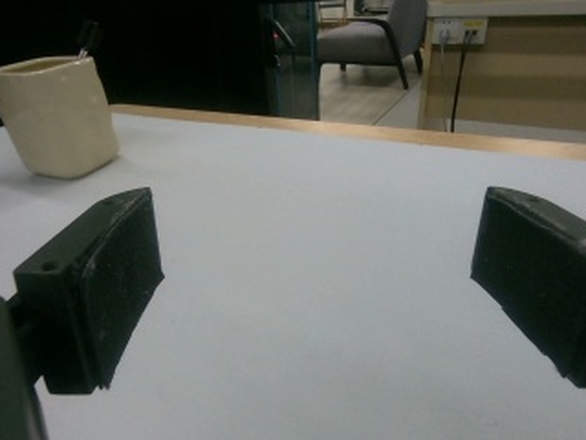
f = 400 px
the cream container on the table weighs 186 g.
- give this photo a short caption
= open black gripper over a white table
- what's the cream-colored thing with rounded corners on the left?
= it's a cup or holder with something dark sticking out of it.
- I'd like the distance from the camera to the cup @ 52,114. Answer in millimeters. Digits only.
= 372
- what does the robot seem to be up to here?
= it's holding its gripper open over a mostly empty white tabletop, maybe about to reach for something.
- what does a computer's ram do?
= it temporarily holds the data and programs the computer is using so they can be reached quickly.
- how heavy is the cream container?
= 186 g
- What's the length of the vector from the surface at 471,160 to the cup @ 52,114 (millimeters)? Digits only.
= 402
